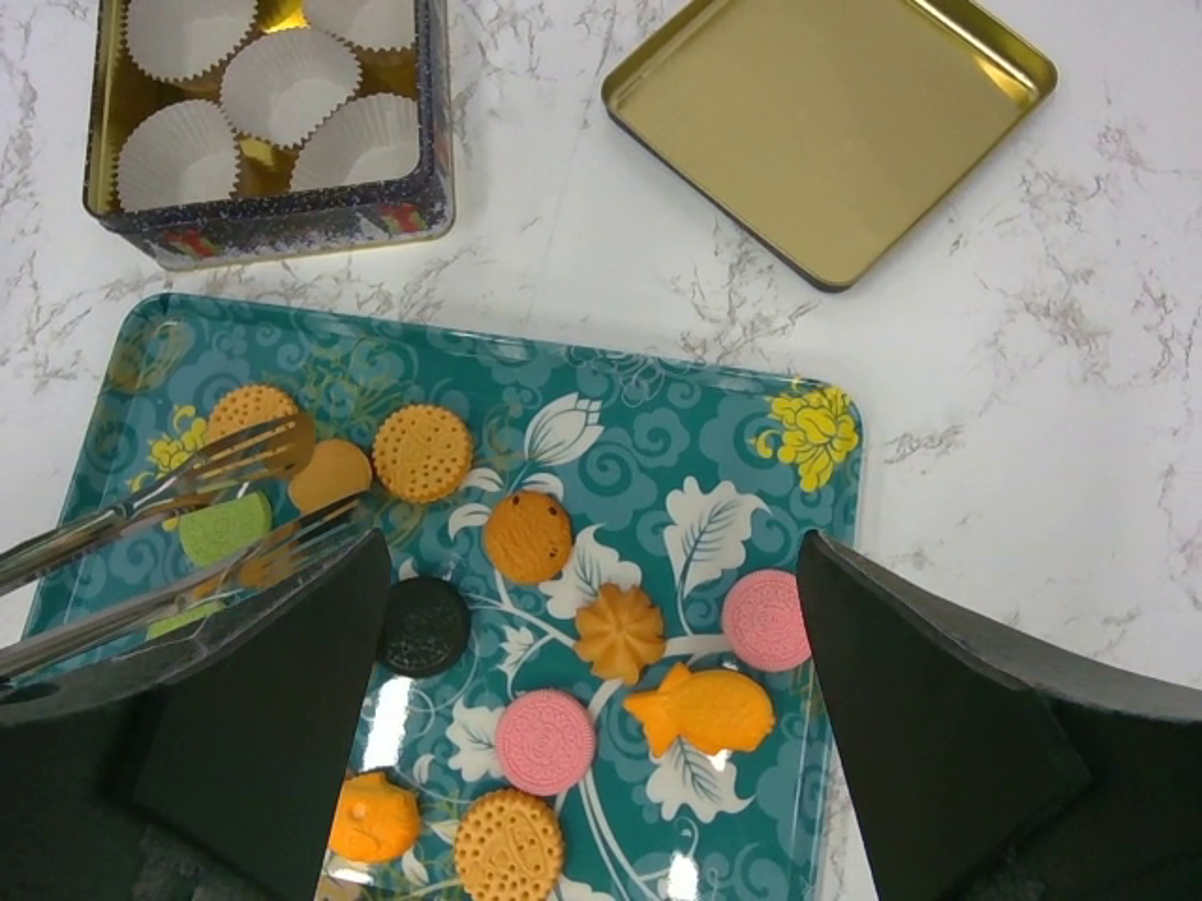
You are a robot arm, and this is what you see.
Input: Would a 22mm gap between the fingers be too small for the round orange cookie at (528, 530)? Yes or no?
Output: yes
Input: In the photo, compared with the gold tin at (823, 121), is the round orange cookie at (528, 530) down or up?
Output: down
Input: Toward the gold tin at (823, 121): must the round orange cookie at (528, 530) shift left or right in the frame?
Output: right
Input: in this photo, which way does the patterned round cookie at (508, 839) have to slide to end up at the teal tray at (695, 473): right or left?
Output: right
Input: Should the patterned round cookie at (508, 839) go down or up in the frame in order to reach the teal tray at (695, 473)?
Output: up
